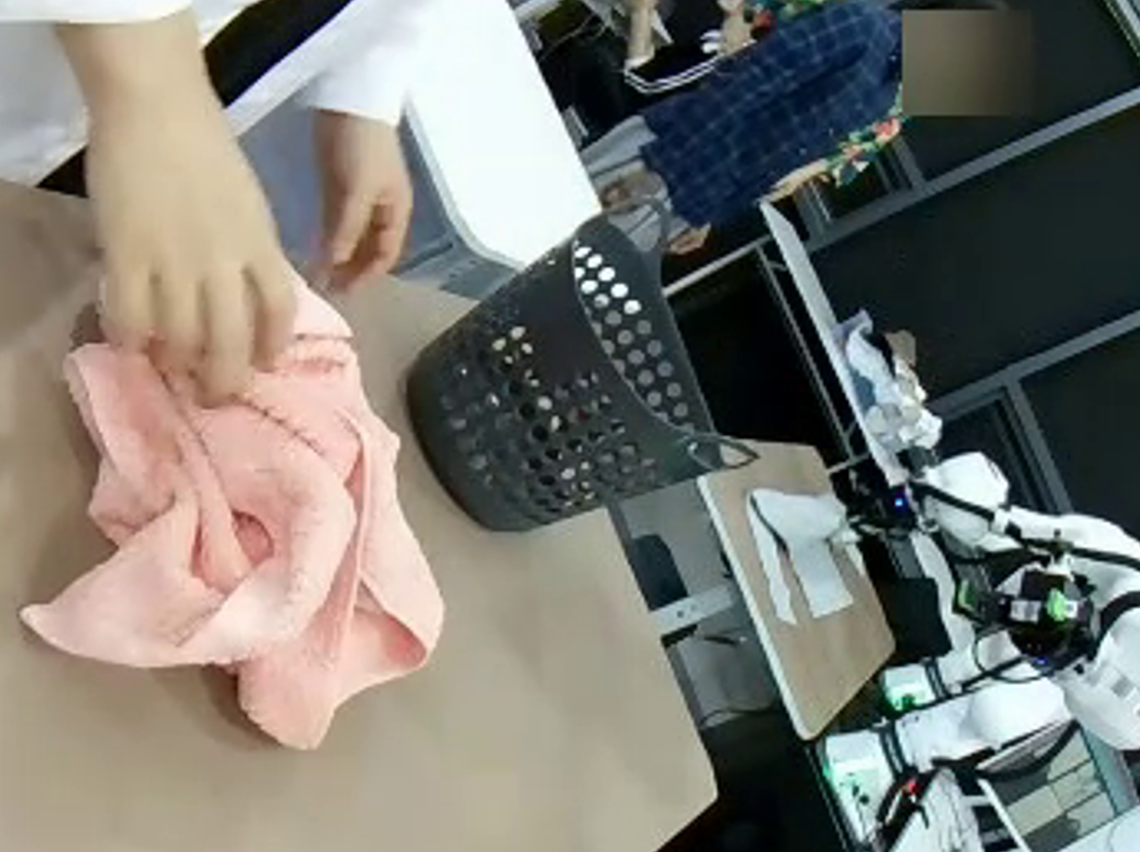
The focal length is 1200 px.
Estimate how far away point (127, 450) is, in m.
0.609
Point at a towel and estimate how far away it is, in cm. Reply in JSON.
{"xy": [266, 559], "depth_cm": 63.0}
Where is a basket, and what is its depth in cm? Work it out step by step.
Pixel: (553, 401)
Edges: (503, 290), (608, 499)
Apparent span = √((608 − 503)² + (499 − 290)²) = 234 px
Actual span ≈ 19.8 cm
Distance = focal length × actual span ÷ apparent span = 1200 × 19.8 ÷ 234 = 101.5 cm
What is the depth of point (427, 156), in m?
1.328
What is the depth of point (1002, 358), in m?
4.386
